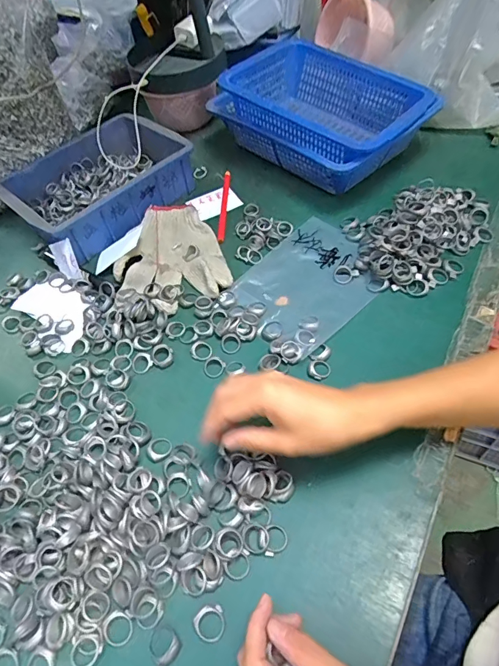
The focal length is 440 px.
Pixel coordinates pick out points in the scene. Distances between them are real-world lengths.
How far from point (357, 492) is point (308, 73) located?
0.66 metres

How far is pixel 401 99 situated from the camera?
645 mm

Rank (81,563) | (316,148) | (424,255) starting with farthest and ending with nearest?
(316,148)
(424,255)
(81,563)

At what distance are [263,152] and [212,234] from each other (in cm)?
18.9

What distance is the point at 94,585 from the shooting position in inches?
13.61

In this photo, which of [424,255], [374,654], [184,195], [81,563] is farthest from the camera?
[184,195]

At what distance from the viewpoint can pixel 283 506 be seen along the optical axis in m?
0.38

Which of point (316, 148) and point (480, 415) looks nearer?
point (480, 415)

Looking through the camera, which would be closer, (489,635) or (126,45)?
(489,635)

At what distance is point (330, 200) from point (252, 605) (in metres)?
0.51

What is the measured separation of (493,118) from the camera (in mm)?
681

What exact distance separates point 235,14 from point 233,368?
2.357 ft

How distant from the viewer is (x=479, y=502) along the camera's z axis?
1.04 m

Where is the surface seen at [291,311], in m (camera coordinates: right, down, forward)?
(0.048, -0.024, 0.504)

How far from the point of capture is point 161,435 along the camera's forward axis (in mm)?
429

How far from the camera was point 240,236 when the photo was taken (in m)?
0.60

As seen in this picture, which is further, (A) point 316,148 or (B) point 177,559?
(A) point 316,148

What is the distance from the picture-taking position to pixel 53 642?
1.081ft

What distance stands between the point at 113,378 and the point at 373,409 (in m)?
0.28

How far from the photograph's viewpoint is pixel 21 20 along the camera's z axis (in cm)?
60.4

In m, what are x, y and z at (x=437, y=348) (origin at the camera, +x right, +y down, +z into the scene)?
(0.202, 0.017, 0.468)

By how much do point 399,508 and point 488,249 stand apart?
34.4cm

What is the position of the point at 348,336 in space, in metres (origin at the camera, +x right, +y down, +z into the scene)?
(0.110, 0.004, 0.485)
